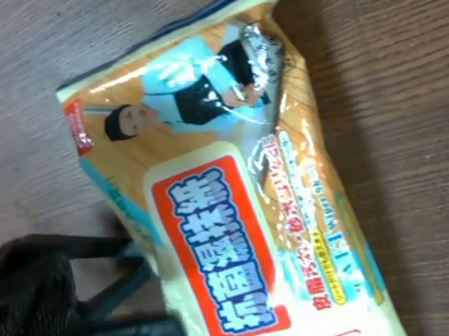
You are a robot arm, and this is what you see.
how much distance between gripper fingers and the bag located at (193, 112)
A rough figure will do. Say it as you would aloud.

Four inches.

